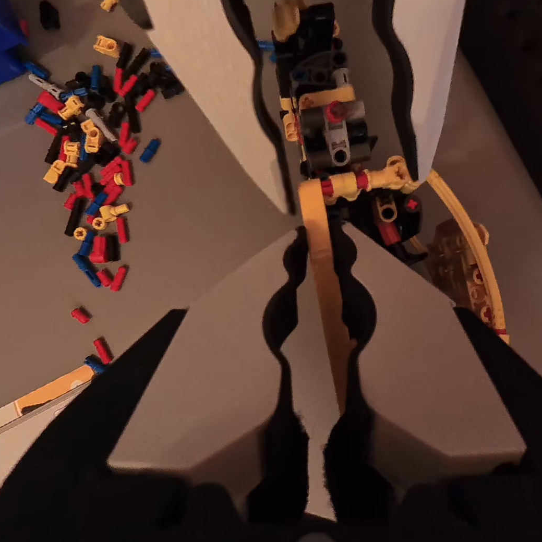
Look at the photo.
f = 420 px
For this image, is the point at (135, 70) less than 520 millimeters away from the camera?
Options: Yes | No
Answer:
Yes
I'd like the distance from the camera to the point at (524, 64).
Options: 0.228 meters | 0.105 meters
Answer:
0.228 meters
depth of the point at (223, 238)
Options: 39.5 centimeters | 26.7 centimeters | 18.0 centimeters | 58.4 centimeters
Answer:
26.7 centimeters
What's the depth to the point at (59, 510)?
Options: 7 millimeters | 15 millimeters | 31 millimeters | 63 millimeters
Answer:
63 millimeters
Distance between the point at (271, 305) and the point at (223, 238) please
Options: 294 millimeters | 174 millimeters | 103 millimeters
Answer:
174 millimeters
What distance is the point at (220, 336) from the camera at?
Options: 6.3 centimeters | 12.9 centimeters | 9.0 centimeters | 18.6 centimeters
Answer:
9.0 centimeters
